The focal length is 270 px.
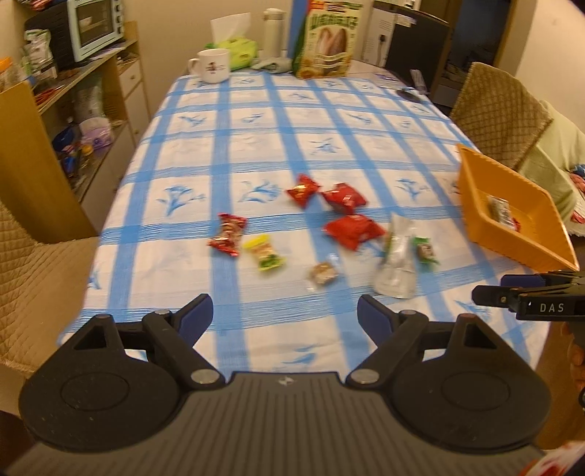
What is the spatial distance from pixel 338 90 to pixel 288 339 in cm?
63.9

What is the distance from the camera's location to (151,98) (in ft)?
4.344

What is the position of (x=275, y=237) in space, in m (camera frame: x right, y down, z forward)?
(-0.011, 0.007, 0.323)

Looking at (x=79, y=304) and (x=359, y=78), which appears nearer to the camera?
(x=79, y=304)

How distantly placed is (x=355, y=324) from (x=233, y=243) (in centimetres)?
15.6

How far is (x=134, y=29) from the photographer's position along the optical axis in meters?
0.955

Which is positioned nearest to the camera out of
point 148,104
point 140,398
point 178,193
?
point 140,398

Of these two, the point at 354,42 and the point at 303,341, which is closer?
the point at 303,341

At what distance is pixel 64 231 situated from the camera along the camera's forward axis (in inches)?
29.79

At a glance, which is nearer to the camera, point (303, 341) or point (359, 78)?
point (303, 341)

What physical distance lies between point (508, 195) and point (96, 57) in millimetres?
1452

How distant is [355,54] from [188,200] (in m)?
1.401

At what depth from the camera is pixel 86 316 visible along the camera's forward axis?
0.758ft

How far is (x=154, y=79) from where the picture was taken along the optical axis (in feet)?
4.061

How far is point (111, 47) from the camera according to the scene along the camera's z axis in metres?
0.878

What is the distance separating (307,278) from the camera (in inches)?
11.46

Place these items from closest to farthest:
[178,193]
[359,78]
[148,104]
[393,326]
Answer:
[393,326]
[178,193]
[359,78]
[148,104]

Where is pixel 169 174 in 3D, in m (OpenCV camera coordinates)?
(-0.175, -0.086, 0.382)

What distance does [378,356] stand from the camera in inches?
2.66

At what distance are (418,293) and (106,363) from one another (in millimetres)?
311

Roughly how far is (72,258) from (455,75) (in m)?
3.987

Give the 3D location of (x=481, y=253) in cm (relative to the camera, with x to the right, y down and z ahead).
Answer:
(29.8, 3.3, 33.6)

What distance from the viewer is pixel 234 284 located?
0.279 meters
